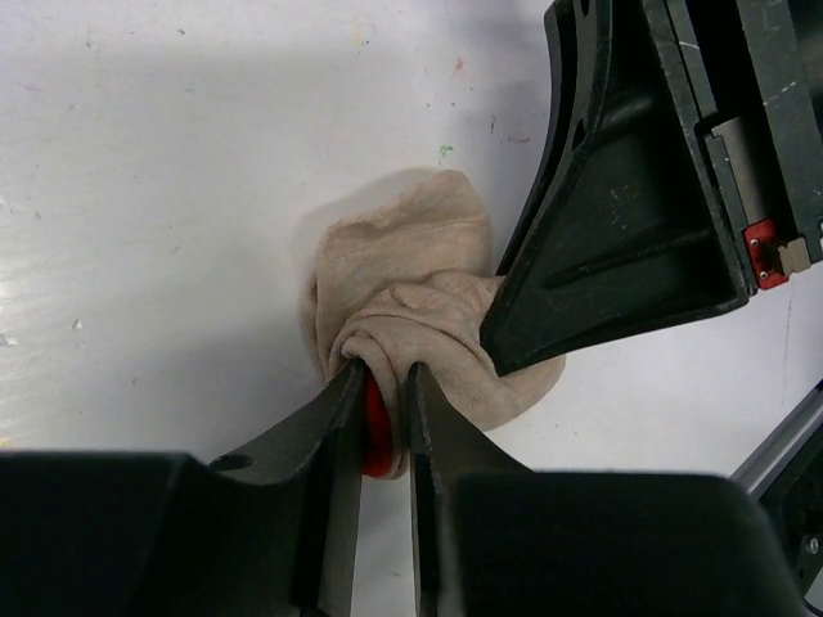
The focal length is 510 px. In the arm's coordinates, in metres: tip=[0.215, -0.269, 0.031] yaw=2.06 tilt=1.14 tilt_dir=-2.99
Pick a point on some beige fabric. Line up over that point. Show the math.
Beige fabric: pixel (401, 292)
Where the gripper would land: (389, 371)
Offset right in the image: about 0.002 m
Offset up in the image: about 0.024 m
Image right, in the arm's axes = (cos(yaw), sin(yaw)) = (cos(2.06), sin(2.06)) = (-0.470, 0.883)
Image up, in the arm's axes = (-sin(yaw), cos(yaw)) = (-0.883, -0.470)
Move = offset right * image right + offset up * image up = 0.002 * (-0.470, 0.883) + 0.024 * (-0.883, -0.470) = (-0.022, -0.010) m
Goal = tip + move = (0.215, -0.269) + (-0.022, -0.010) = (0.193, -0.279) m
Length of the move = sqrt((-0.022)^2 + (-0.010)^2) = 0.024 m
Lined up before the move (within 0.02 m)? 0.024 >= 0.02, so no
